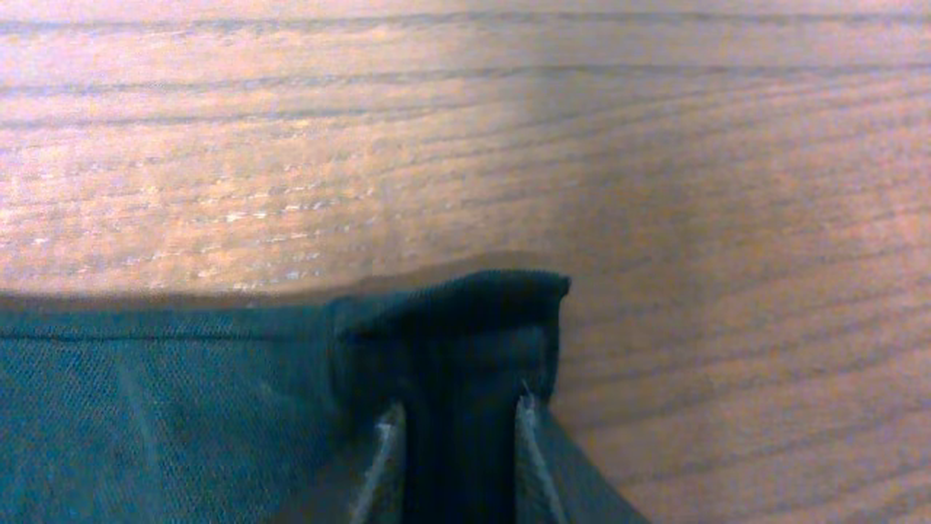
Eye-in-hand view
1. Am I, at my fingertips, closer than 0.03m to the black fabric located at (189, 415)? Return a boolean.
false
